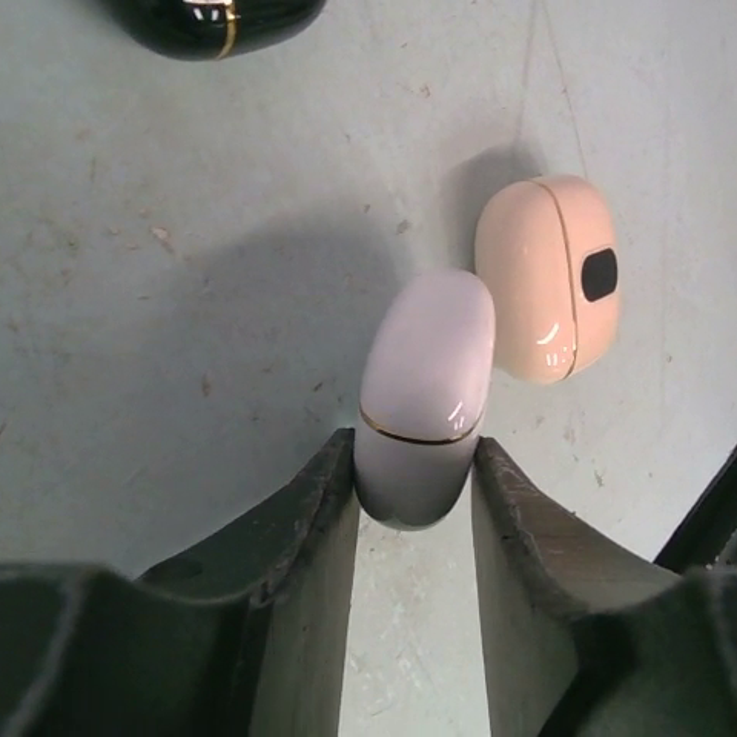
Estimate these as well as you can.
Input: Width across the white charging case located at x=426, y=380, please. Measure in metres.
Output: 0.022 m
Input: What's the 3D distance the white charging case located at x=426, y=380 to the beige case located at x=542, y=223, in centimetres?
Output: 6.7 cm
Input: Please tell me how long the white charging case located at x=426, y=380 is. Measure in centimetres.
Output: 5.0 cm
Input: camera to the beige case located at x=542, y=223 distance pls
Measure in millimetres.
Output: 160 mm
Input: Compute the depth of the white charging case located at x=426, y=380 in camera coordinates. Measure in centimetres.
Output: 11.2 cm
